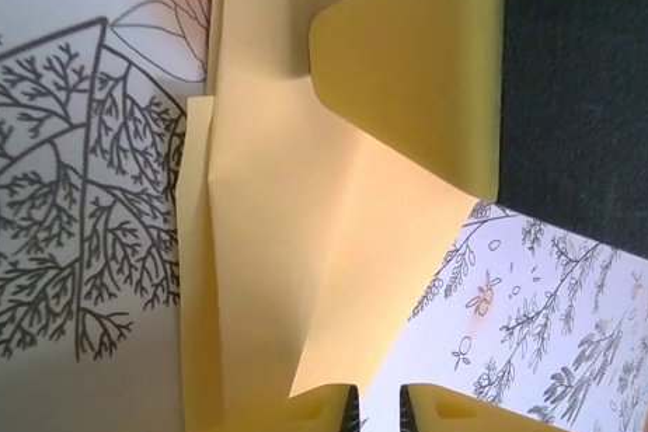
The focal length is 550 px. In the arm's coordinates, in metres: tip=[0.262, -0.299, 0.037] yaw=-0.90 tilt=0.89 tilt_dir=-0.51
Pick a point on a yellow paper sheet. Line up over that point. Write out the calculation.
Yellow paper sheet: pixel (334, 230)
Where the gripper would land: (294, 370)
Error right in the image ≈ 0.012 m
Error up in the image ≈ 0.026 m
Image right, in the arm's axes = (cos(yaw), sin(yaw)) = (cos(-0.90), sin(-0.90)) = (0.622, -0.783)
Image up, in the arm's axes = (-sin(yaw), cos(yaw)) = (0.783, 0.622)
Move = error right · image right + error up · image up = 0.012 · (0.622, -0.783) + 0.026 · (0.783, 0.622) = (0.028, 0.007) m
Target = tip + move = (0.262, -0.299) + (0.028, 0.007) = (0.290, -0.292) m
Length of the move = √(0.028² + 0.007²) = 0.029 m
Lined up already (within 0.02 m)? 0.029 ≥ 0.02, so no
